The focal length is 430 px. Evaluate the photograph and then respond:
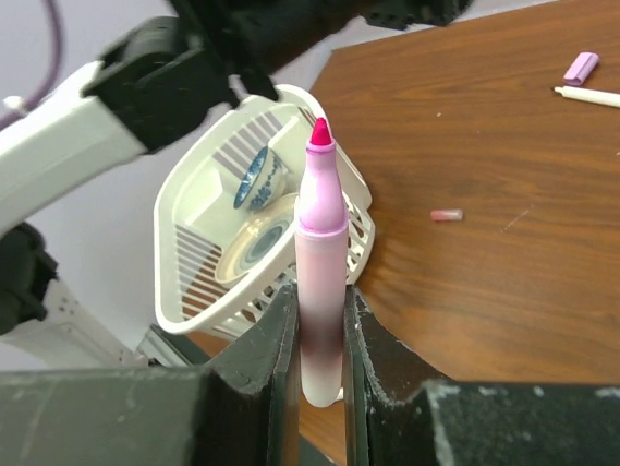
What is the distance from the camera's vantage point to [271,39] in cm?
26.4

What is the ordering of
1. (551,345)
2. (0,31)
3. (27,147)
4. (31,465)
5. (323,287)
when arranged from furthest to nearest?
(0,31)
(551,345)
(27,147)
(323,287)
(31,465)

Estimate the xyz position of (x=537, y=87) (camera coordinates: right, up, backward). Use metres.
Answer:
(0.300, 0.191, -0.553)

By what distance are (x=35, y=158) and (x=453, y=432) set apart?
1.082ft

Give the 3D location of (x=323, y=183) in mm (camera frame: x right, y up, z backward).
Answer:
(3, 12, -106)

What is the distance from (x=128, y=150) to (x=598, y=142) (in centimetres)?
47.5

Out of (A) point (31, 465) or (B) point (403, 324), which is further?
(B) point (403, 324)

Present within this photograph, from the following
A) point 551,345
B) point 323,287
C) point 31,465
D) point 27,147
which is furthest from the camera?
point 551,345

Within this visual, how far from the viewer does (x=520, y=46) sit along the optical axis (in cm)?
61.2

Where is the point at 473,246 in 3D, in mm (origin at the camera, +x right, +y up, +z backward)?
(193, -15, -497)

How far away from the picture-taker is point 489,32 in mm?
672

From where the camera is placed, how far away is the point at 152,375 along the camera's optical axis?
35 millimetres

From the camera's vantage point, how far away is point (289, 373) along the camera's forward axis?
0.080 m

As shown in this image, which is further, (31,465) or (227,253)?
(227,253)

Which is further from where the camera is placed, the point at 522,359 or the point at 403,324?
the point at 403,324

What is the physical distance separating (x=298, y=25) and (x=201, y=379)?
10.58 inches

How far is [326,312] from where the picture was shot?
128 millimetres

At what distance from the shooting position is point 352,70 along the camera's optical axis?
0.891 m

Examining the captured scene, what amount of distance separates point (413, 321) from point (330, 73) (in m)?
0.641

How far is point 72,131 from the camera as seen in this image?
28.1 cm

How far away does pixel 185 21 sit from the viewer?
254mm

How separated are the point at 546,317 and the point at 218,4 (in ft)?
1.266

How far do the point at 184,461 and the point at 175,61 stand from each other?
0.860ft
